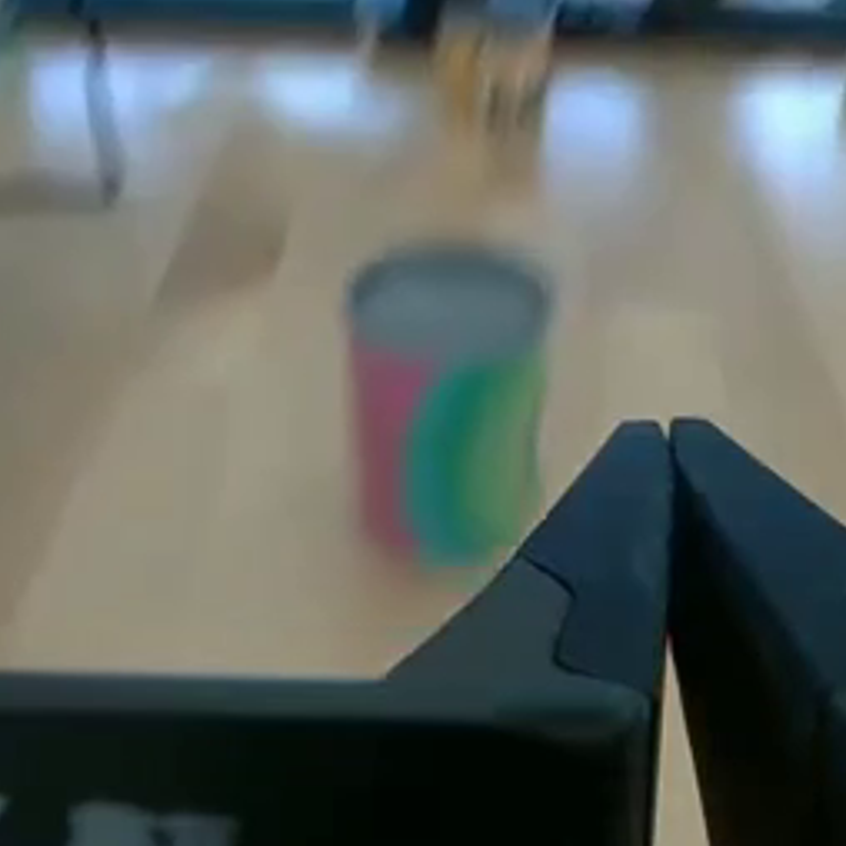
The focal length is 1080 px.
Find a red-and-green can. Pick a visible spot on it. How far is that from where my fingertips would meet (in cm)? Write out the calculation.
Where the fingertips would meet: at (655, 466), depth ≈ 11.0 cm
Red-and-green can: at (451, 401), depth ≈ 31.2 cm
Forward = object depth − fingertip depth = 31.2 − 11.0 = 20.2 cm
Right of the fingertips ≈ -4.0 cm
Down from the fingertips ≈ 1.6 cm
Distance = √(forward² + right² + down²) = √(20.2² + (-4.0)² + 1.6²) = 20.7 cm
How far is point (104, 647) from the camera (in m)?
0.313
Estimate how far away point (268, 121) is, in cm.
60.9
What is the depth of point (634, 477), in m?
0.089
